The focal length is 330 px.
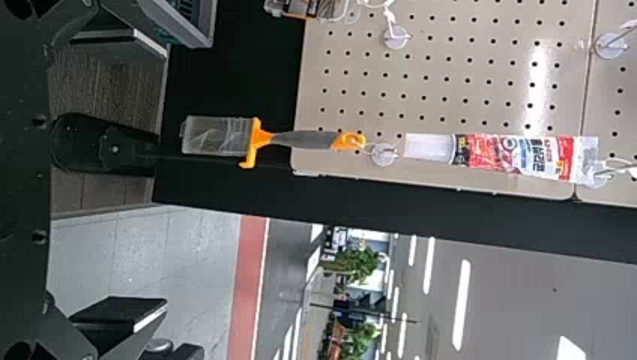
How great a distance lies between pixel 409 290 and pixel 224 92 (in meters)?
4.473

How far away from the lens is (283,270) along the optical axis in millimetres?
3786

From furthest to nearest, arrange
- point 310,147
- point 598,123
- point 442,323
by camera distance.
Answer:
point 442,323 > point 598,123 > point 310,147

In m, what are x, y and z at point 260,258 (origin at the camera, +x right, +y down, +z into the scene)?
(-0.589, 0.753, 3.050)

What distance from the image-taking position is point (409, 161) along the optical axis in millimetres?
481

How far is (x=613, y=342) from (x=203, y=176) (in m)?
3.936

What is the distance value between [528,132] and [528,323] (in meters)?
3.638

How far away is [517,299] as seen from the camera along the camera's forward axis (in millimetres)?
3311

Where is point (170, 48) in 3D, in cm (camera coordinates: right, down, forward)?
(-27.7, -23.5, 58.7)

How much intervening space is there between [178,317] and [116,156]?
1.985 metres

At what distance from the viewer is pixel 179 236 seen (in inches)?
81.13

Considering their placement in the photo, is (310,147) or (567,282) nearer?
(310,147)

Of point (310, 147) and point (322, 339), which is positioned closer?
point (310, 147)

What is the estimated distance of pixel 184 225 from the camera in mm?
2098

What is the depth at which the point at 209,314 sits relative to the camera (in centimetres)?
254.5

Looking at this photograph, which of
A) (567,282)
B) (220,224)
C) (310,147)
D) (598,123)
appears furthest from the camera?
(567,282)

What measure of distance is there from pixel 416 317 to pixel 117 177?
4.549 meters

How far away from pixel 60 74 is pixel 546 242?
0.711m

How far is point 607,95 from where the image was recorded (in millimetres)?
444

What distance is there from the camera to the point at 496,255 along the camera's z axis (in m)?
3.483

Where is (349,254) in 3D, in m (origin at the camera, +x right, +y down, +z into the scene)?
(0.434, 1.287, 5.533)

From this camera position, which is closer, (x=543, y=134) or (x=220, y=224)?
(x=543, y=134)

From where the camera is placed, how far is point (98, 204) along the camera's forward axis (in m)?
0.493
